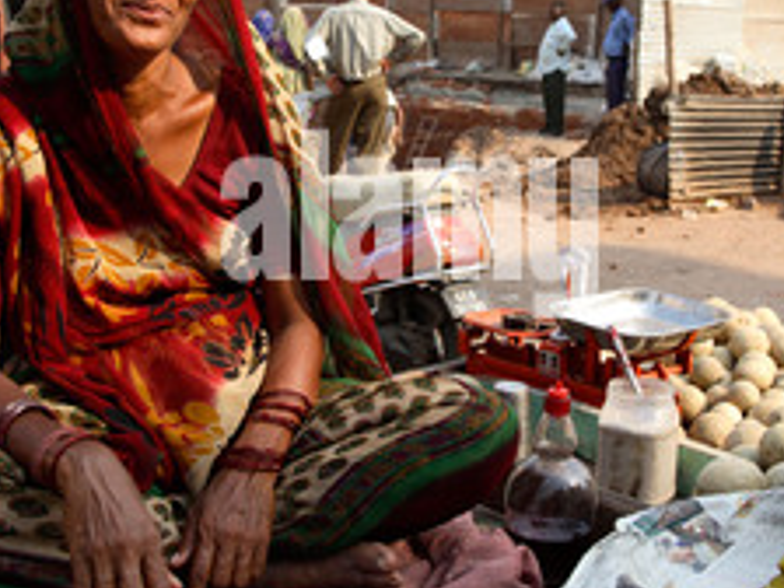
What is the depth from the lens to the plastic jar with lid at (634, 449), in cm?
258.0
